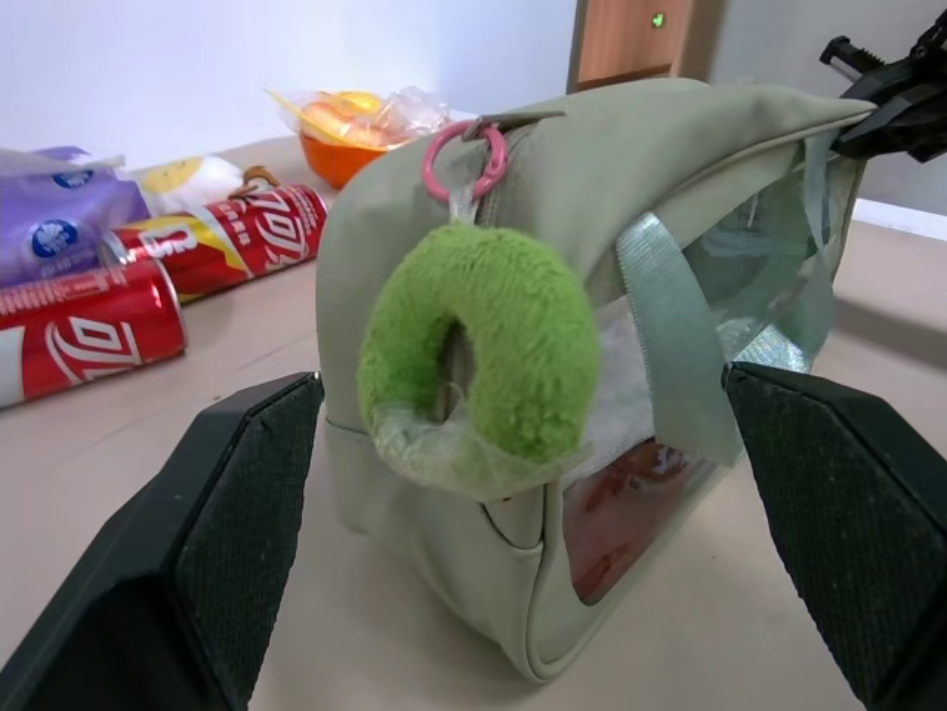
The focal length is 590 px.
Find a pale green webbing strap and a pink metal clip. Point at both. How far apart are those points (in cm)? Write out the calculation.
Pale green webbing strap: pixel (675, 332), depth ≈ 15.4 cm
Pink metal clip: pixel (462, 156), depth ≈ 14.6 cm
Gap across the image ≈ 7.1 cm
Depth gap = 15.4 − 14.6 = 0.8 cm
Total distance = √(gap across the image² + depth gap²) = √(7.1² + 0.8²) = 7.1 cm
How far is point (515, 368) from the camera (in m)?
0.10
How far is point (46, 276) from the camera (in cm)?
32.0
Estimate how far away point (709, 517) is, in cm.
25.1
